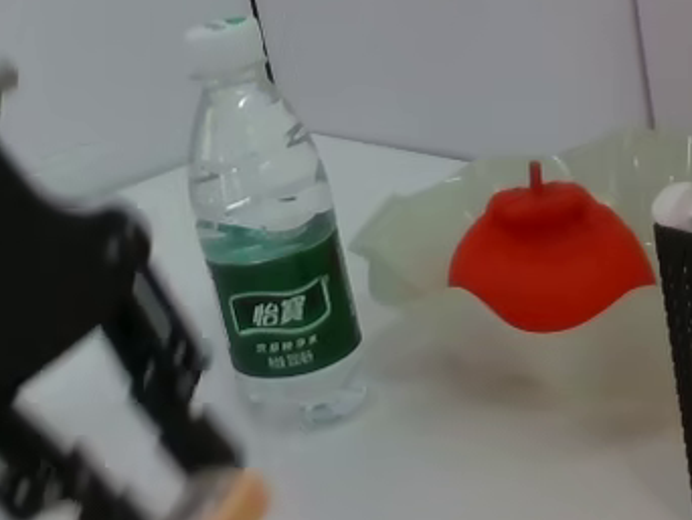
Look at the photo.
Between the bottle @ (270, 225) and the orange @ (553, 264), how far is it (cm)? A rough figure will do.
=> The distance from the orange @ (553, 264) to the bottle @ (270, 225) is 12 cm.
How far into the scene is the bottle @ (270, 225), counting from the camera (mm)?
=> Measured from the camera, the bottle @ (270, 225) is 499 mm away.
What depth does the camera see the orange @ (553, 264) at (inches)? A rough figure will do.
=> The camera sees the orange @ (553, 264) at a depth of 20 in.
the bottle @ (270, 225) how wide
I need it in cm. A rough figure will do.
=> The true width of the bottle @ (270, 225) is 6 cm.
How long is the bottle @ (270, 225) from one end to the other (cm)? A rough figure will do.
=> Measured along its longest side, the bottle @ (270, 225) is about 18 cm.
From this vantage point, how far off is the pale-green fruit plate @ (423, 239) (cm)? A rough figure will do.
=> The camera is separated from the pale-green fruit plate @ (423, 239) by 60 cm.
